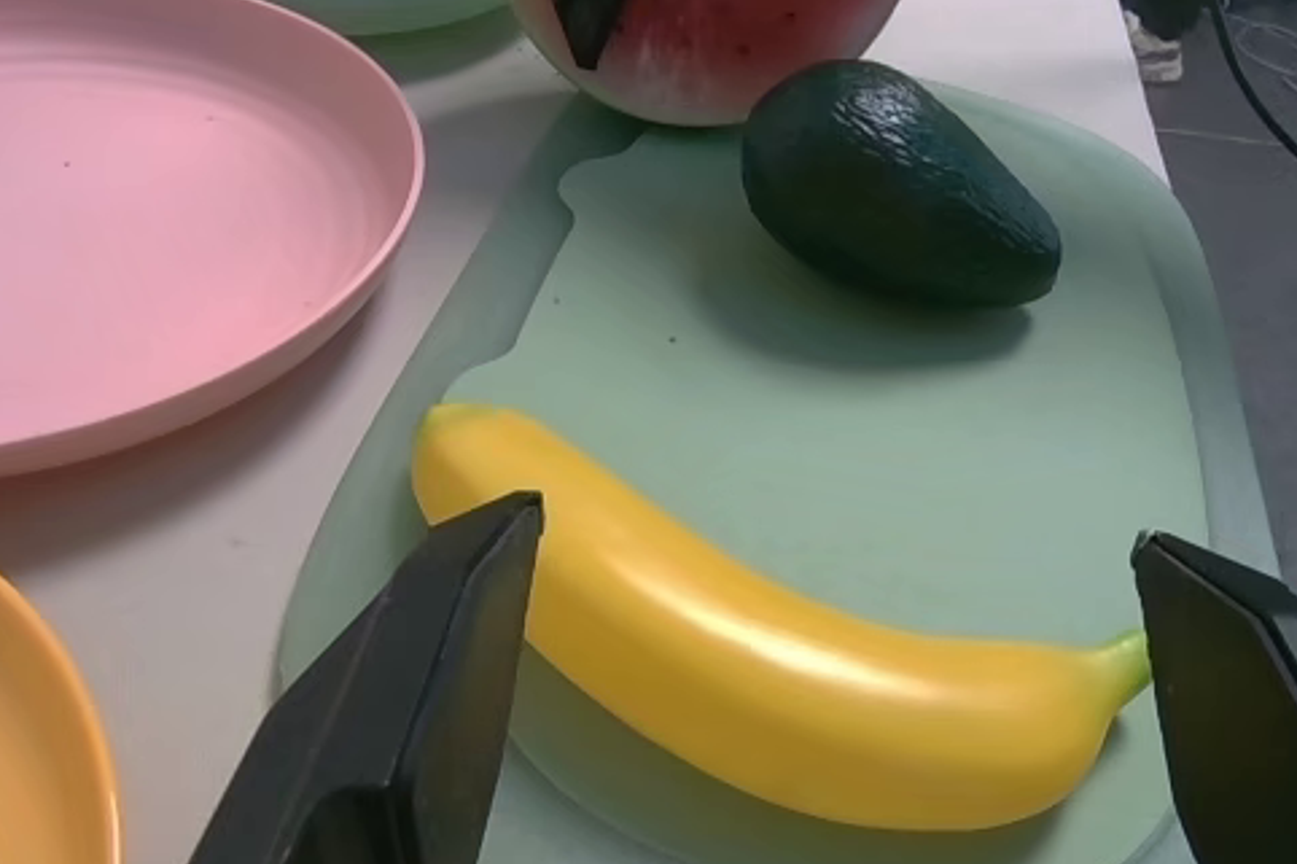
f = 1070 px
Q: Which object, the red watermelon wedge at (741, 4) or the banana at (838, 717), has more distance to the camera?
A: red watermelon wedge
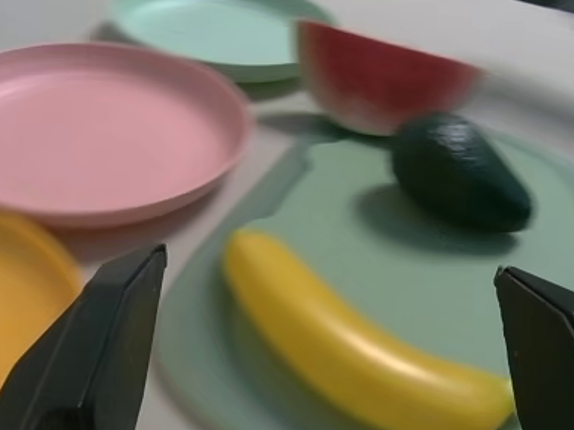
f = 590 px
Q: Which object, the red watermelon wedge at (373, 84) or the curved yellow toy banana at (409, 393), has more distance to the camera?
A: red watermelon wedge
